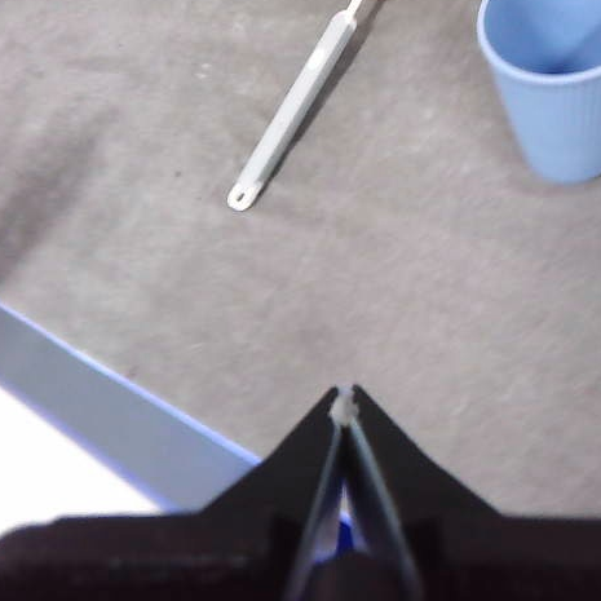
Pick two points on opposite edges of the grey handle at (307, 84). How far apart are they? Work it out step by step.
True span ≈ 16.7 cm
Edge pixels: (234, 208), (350, 14)
Span in pixels = sqrt((350 - 234)^2 + (208 - 14)^2) = 226 px
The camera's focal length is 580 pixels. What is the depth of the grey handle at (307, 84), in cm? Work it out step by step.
Depth = focal length * true span / span in pixels = 580 * 16.7 / 226 = 42.9 cm
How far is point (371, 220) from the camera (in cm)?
38.1
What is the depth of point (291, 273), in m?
0.39
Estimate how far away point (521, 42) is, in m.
0.30
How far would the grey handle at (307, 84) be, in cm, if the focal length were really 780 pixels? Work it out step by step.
Depth = focal length * true span / span in pixels = 780 * 16.7 / 226 = 57.6 cm
